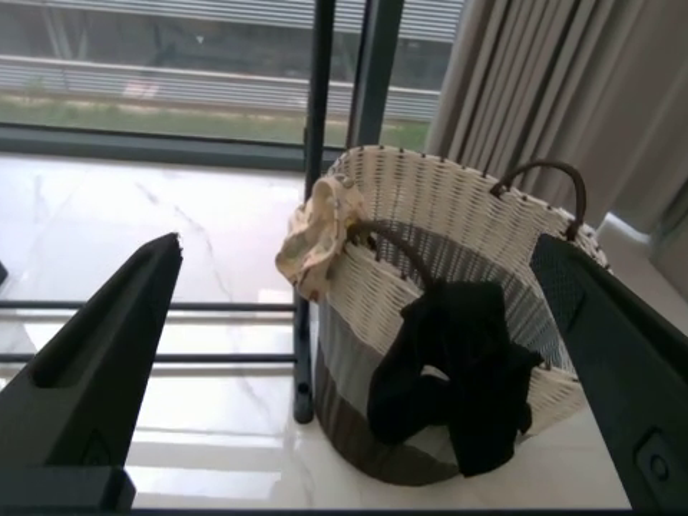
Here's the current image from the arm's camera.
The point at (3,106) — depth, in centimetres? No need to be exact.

About 134 cm.

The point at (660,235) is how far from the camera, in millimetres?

About 1444 mm.

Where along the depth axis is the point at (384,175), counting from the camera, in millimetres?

About 845 mm.

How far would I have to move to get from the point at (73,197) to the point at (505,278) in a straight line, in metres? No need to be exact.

About 1.16 m.

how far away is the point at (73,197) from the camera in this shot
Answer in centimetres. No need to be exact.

About 127 cm.

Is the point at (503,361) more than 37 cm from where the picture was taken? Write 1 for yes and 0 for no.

1

